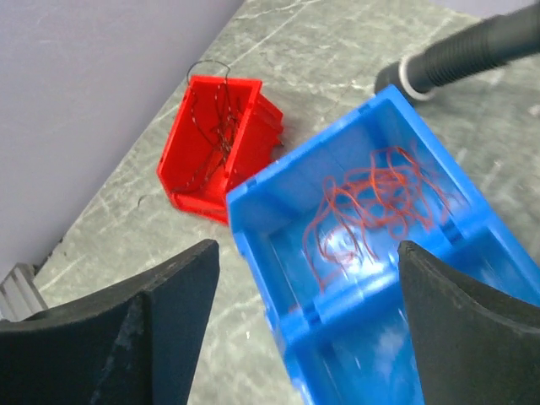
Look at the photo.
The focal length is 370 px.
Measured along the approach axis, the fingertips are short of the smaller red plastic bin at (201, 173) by 11.5 inches.
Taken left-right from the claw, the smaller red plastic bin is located 6.6 inches to the left.
